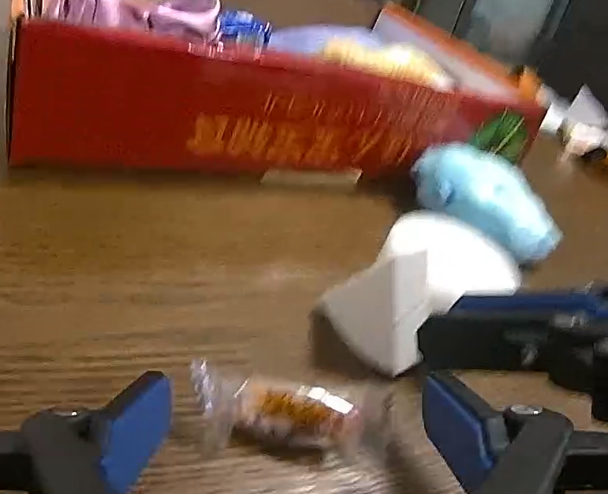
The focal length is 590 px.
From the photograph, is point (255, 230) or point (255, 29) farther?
point (255, 29)

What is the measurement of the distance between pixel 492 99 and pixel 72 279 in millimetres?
256

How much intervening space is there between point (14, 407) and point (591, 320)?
0.534 ft

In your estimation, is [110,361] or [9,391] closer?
[9,391]

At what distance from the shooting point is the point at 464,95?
32.2 cm

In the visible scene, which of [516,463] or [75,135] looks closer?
[516,463]

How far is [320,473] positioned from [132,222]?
0.432ft

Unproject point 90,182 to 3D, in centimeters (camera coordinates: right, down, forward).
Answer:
(-9.7, -2.9, 25.5)

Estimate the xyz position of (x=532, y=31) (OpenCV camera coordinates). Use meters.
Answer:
(1.131, -1.060, 2.620)

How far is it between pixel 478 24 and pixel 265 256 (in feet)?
8.588

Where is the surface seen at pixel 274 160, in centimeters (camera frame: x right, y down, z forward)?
(-1.5, -4.4, 30.0)

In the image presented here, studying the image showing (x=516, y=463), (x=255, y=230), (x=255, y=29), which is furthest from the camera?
(x=255, y=29)

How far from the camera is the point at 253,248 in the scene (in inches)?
9.93

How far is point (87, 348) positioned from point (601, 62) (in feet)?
2.426

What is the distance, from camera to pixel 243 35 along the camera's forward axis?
0.424 meters

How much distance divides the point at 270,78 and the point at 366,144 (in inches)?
2.90

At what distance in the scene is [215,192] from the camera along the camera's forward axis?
281mm

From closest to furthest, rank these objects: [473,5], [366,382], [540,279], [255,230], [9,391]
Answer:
[9,391]
[366,382]
[255,230]
[540,279]
[473,5]

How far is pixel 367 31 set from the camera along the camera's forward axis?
0.521m

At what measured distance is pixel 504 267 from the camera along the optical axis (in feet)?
0.780

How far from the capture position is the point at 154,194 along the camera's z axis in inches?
10.34

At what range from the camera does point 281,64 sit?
0.867 ft

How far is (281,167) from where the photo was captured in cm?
30.5
